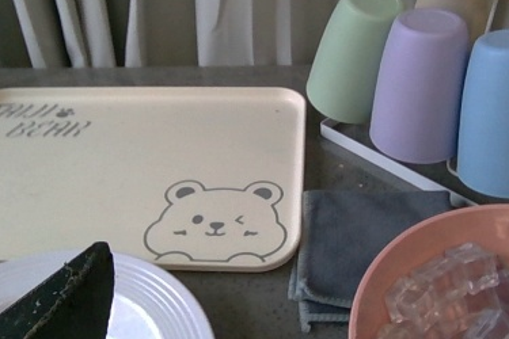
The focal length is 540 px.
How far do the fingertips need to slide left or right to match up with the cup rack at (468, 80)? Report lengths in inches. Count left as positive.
-4.5
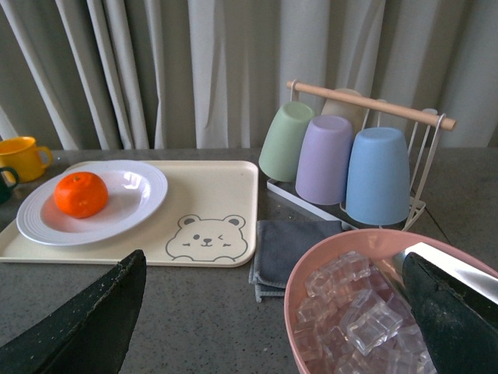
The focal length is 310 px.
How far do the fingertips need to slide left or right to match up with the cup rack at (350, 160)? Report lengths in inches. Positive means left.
-4.7
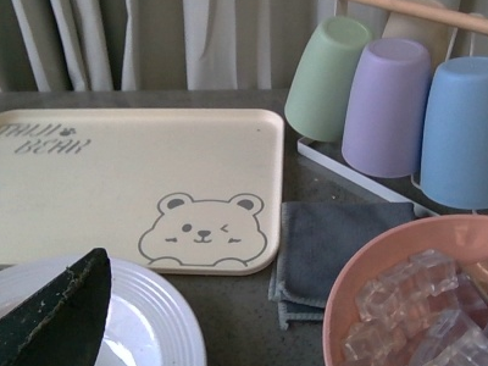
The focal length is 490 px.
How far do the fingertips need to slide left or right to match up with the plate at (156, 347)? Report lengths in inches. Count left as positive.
+3.3
